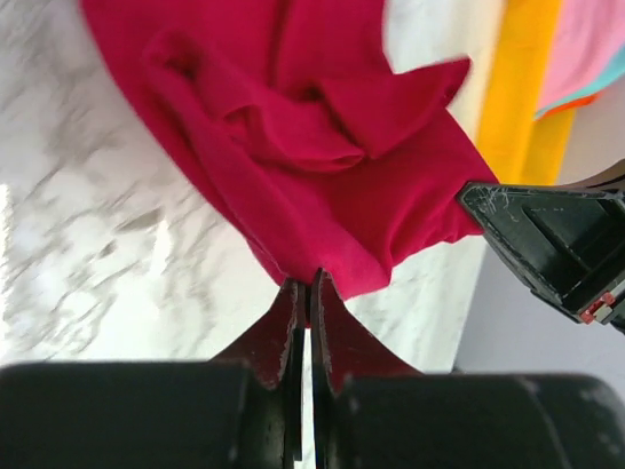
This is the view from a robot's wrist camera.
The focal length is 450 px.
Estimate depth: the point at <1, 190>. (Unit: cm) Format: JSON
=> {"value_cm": 17.5}
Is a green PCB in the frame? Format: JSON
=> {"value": false}
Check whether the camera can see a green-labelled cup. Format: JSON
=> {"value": false}
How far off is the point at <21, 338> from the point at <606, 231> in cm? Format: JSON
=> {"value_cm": 29.8}
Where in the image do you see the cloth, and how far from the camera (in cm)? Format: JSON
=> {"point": [318, 142], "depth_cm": 23.4}
